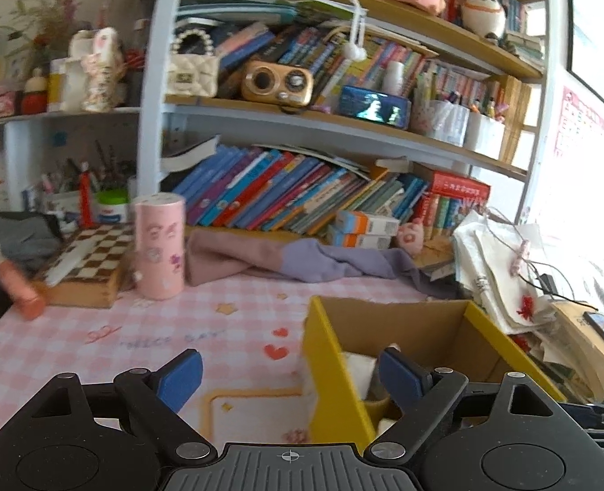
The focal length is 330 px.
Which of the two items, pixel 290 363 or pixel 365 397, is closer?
pixel 365 397

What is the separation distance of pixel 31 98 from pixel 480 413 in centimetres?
87.5

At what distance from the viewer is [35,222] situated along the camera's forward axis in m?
0.516

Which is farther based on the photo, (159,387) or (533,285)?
(533,285)

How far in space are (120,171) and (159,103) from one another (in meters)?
0.311

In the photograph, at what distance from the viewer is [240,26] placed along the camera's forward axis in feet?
1.895

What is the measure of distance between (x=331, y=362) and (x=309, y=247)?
380 millimetres

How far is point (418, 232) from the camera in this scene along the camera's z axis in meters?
0.761

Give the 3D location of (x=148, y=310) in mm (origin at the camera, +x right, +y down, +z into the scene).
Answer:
(-238, 98, 473)

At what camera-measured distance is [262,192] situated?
2.408ft

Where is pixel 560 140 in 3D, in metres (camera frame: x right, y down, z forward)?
(1.091, -0.472, 1.043)

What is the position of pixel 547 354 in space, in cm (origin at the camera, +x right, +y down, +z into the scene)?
(45.3, 18.8, 46.2)

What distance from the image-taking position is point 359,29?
57.0 centimetres

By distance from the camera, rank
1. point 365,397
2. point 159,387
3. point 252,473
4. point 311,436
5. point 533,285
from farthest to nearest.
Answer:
point 533,285, point 365,397, point 311,436, point 159,387, point 252,473

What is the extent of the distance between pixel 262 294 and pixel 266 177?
277 mm

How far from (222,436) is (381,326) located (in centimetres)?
23.1

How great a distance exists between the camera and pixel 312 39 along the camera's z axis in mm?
628

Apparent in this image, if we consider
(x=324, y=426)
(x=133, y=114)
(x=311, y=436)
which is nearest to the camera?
(x=324, y=426)

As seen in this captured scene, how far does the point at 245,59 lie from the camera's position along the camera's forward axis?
0.617 meters

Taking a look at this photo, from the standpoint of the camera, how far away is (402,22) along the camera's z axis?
0.618 m

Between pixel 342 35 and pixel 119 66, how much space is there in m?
0.486

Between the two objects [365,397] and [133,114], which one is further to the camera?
[133,114]

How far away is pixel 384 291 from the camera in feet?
2.208
